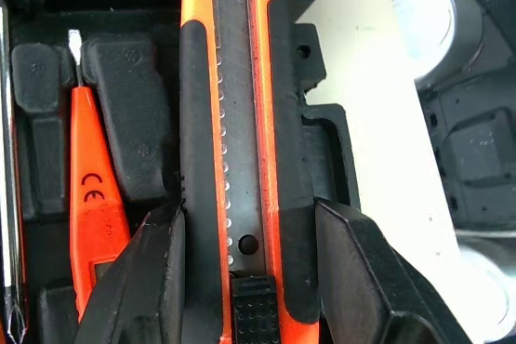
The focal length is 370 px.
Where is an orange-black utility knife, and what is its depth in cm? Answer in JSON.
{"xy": [228, 80], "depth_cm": 10.4}
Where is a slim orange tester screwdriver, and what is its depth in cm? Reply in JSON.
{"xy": [95, 202], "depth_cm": 9.7}
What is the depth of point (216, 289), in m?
0.099
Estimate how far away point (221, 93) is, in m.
0.103
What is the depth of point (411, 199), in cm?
14.7
